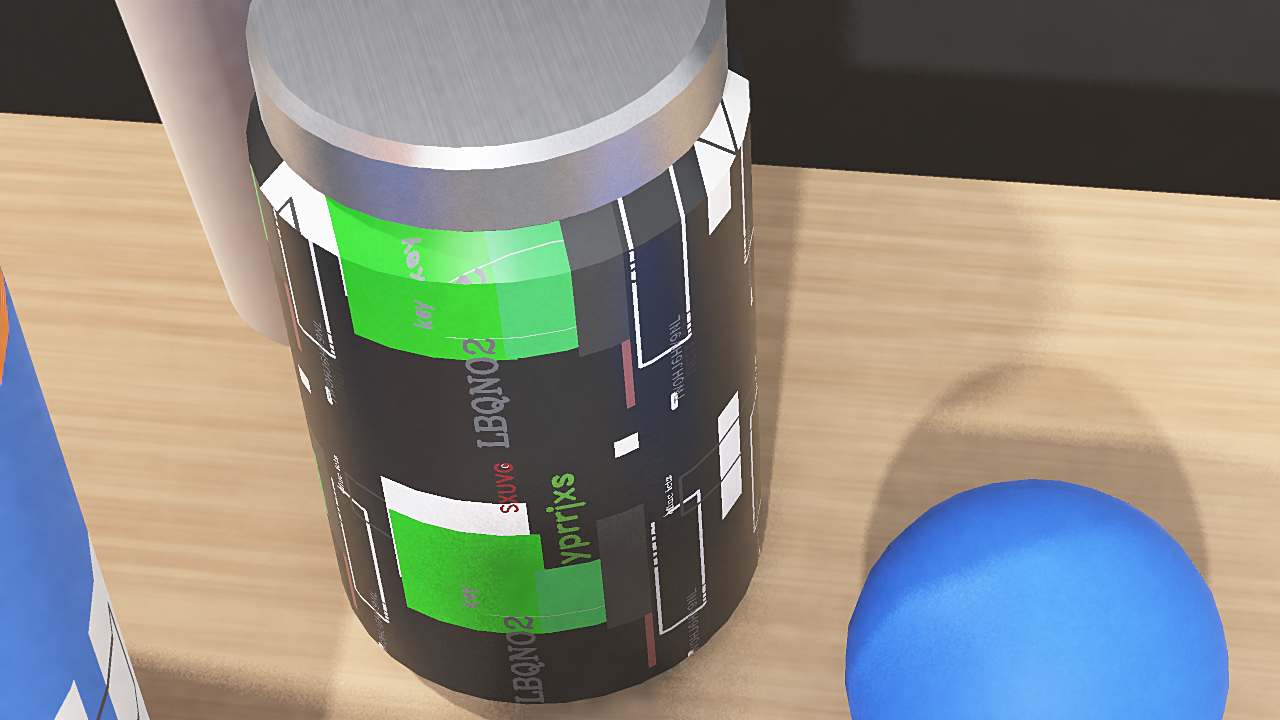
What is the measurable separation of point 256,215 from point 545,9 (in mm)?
115

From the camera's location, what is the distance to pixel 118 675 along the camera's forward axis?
30.3 centimetres

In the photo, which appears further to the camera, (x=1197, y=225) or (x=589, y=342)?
(x=1197, y=225)

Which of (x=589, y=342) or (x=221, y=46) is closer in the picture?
(x=589, y=342)

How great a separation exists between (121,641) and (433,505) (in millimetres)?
76

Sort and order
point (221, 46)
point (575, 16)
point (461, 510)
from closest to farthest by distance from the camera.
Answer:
point (575, 16)
point (461, 510)
point (221, 46)

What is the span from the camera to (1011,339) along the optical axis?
0.47 metres

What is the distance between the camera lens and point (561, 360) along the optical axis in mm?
354

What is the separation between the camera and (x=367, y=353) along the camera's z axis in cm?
35.9

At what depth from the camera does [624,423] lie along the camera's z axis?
1.206ft

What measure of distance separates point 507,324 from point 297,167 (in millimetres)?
36

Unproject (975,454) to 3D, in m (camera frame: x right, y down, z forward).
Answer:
(0.059, 0.017, 0.450)

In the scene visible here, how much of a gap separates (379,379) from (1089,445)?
146mm

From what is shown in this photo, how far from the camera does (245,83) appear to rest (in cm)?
42.0

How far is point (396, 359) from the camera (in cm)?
35.6

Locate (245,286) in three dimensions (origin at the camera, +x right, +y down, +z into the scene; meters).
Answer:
(-0.072, -0.014, 0.469)

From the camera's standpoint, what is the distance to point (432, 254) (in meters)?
0.34
